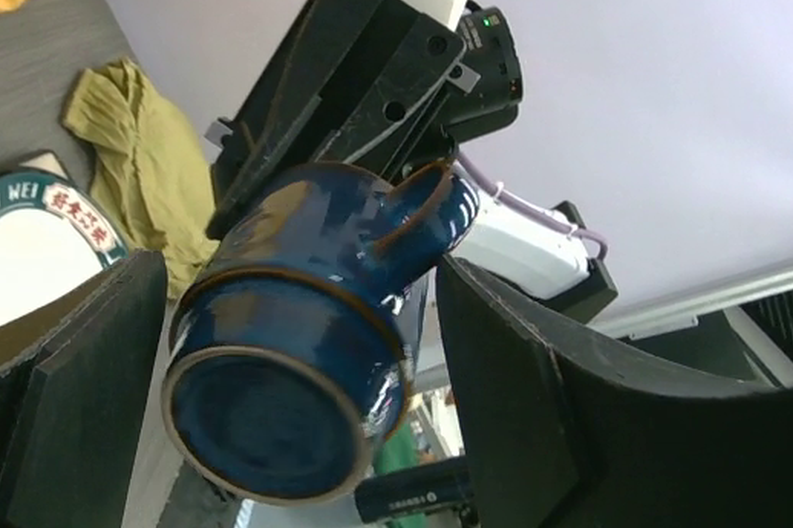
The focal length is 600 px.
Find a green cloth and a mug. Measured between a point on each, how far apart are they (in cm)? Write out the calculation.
Green cloth: at (398, 453), depth ≈ 122.6 cm
Mug: at (297, 326), depth ≈ 11.5 cm
Difference across the image ≈ 54.7 cm
Depth difference = 122.6 - 11.5 = 111.1 cm
Total distance = √(difference across the image² + depth difference²) = √(54.7² + 111.1²) = 123.8 cm
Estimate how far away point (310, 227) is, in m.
0.140
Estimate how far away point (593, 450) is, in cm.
6.9
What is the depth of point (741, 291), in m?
0.859
